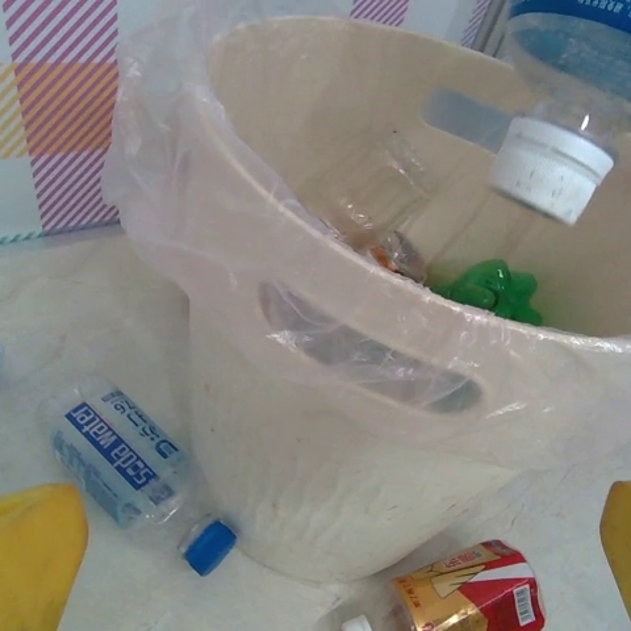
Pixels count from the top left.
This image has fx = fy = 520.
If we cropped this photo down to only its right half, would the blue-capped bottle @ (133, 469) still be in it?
no
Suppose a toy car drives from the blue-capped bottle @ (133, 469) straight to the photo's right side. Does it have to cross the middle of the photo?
yes
